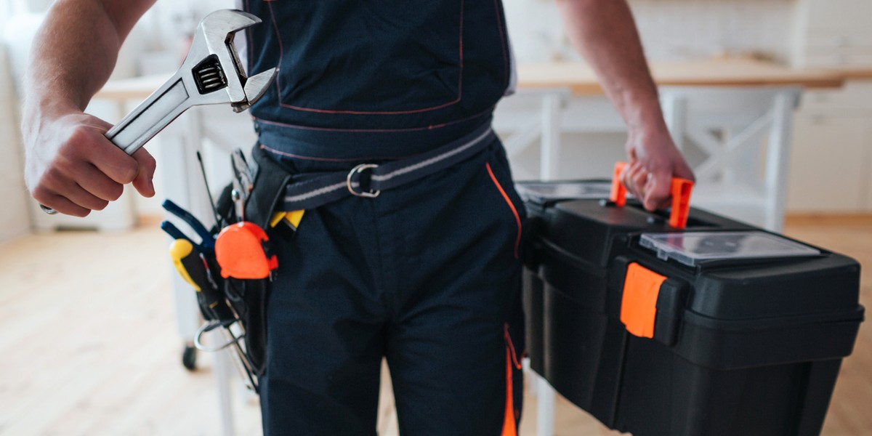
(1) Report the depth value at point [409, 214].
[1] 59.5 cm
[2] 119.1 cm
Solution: 2
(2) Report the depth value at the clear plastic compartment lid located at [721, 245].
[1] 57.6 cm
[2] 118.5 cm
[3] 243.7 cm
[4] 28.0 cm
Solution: 2
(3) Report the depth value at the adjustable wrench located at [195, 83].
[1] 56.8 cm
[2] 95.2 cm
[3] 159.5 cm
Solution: 2
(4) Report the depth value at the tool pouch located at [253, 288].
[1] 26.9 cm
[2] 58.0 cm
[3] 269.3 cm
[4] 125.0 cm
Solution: 4
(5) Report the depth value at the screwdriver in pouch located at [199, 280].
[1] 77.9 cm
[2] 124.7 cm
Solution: 2
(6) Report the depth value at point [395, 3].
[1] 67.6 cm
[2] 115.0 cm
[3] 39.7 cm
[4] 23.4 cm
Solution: 2
